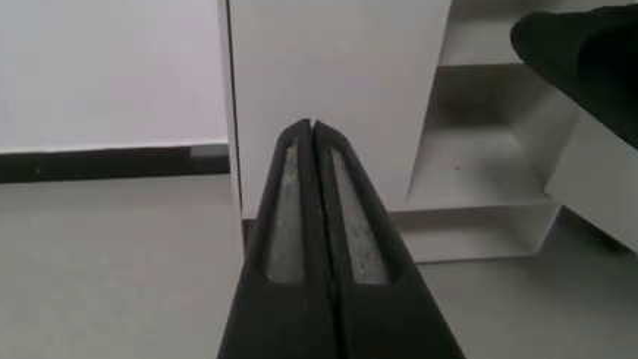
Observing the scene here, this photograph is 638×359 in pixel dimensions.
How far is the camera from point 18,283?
0.646 metres

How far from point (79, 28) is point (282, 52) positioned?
364mm

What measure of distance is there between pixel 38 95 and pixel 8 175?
0.541ft

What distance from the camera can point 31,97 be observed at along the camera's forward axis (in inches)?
27.07

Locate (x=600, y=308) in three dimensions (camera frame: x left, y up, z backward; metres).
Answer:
(-0.399, -0.184, -0.720)

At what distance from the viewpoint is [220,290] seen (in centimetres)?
67.1

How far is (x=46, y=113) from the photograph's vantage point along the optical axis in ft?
2.325

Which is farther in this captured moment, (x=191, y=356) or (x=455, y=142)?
(x=455, y=142)

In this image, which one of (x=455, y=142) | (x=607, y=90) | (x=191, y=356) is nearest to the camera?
(x=607, y=90)

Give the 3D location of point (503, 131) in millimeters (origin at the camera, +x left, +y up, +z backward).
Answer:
(-285, 76, -767)

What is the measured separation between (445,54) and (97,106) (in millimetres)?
522

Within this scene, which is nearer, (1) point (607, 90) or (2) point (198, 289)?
(1) point (607, 90)

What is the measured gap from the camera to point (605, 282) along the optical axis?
75.4 cm

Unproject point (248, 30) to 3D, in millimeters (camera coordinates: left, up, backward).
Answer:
(68, 143, -443)

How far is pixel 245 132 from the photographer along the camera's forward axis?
0.519 m

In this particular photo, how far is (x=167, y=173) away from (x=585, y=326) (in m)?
0.675

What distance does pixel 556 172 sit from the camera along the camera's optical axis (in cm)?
64.8

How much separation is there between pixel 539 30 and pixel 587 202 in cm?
31.3

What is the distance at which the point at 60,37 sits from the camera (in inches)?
25.25

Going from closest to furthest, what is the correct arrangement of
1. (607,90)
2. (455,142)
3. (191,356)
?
(607,90) → (191,356) → (455,142)

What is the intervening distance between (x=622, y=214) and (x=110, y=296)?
0.661m

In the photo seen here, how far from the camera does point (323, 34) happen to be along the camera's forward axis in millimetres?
462
